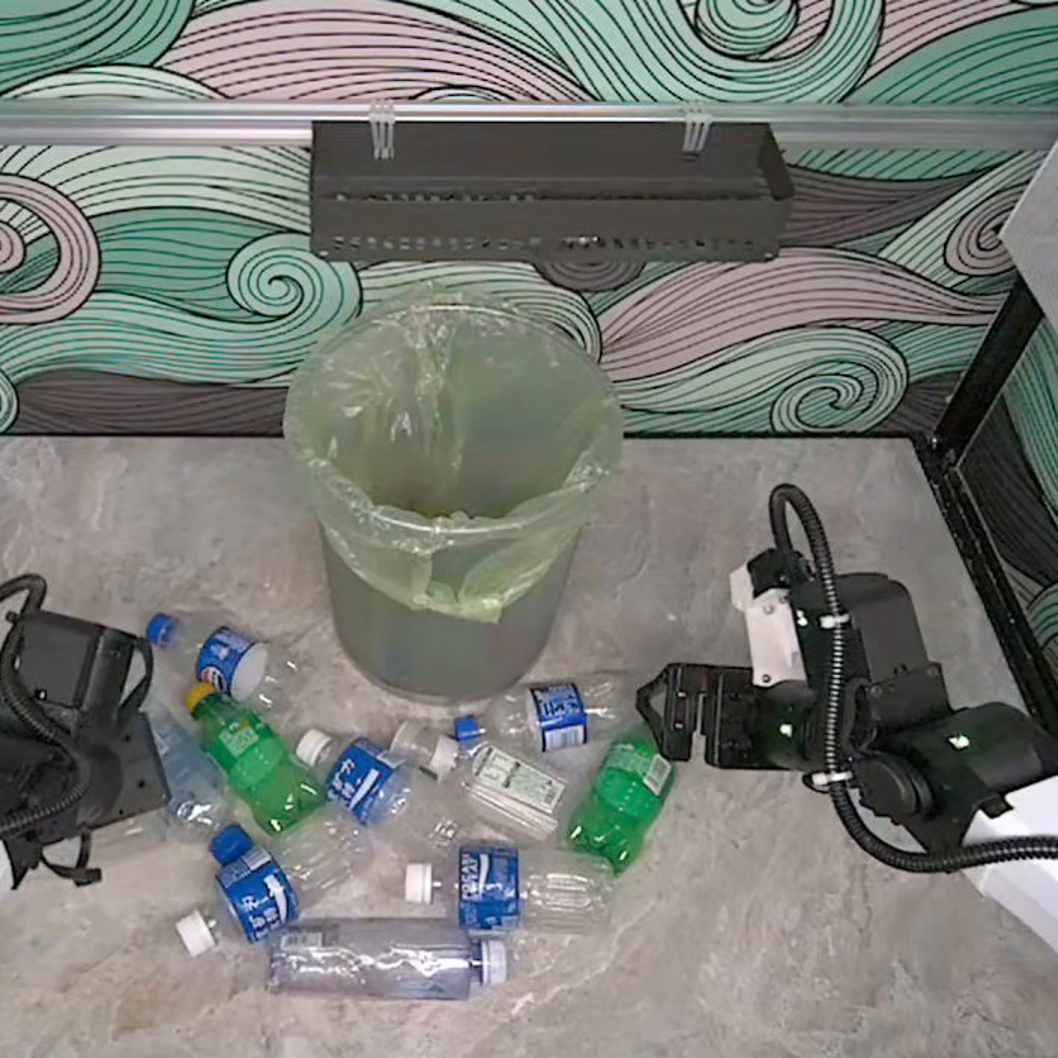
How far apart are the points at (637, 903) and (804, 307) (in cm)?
63.4
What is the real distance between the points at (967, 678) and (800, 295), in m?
0.41
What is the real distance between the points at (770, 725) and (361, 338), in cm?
45.7
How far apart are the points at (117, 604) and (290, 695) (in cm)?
21.7
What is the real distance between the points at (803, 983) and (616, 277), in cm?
67.6
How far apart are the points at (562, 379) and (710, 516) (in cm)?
31.4
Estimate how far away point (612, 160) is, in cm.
96.4
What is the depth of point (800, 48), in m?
0.94
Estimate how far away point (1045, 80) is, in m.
0.95
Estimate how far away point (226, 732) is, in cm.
93.3
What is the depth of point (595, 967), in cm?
86.0
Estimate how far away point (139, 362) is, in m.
1.21
